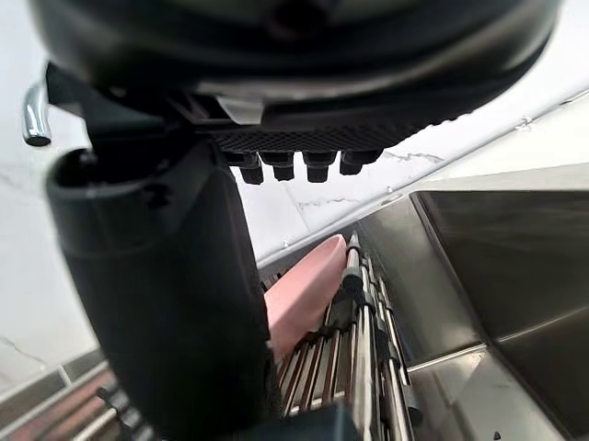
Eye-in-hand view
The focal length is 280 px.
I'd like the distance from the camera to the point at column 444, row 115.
58 mm
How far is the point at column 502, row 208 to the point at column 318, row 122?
140 mm
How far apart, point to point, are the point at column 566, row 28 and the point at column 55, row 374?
1025 mm
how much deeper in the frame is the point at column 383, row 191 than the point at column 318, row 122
401 mm
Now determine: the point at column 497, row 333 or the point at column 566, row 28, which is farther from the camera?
The point at column 566, row 28
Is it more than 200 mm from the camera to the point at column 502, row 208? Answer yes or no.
No
